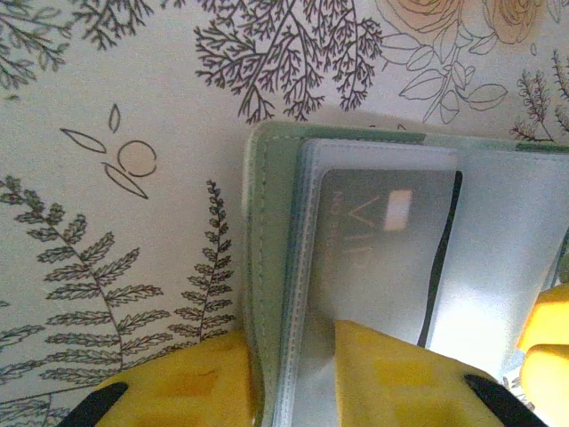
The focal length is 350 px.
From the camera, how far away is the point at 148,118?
0.225 ft

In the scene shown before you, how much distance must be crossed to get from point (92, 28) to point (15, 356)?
64 millimetres

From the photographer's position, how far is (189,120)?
7.2 cm

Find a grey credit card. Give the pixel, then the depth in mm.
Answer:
(373,258), 94 mm

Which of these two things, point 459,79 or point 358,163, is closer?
point 358,163

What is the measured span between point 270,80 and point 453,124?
0.066 metres

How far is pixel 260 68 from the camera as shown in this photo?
0.077 m

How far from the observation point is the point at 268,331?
0.289 ft

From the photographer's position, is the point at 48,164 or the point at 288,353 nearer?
the point at 48,164

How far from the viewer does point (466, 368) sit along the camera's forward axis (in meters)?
0.066

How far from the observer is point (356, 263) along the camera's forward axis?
91mm

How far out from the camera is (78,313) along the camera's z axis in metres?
0.071

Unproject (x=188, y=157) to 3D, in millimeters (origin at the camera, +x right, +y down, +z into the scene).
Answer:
(-21, -12, 74)

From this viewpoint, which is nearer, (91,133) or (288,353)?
(91,133)

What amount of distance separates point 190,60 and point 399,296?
84mm

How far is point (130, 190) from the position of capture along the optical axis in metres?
0.070

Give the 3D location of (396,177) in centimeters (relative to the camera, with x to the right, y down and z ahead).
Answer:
(2.8, -1.0, 9.0)

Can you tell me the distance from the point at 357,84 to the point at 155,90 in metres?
0.050
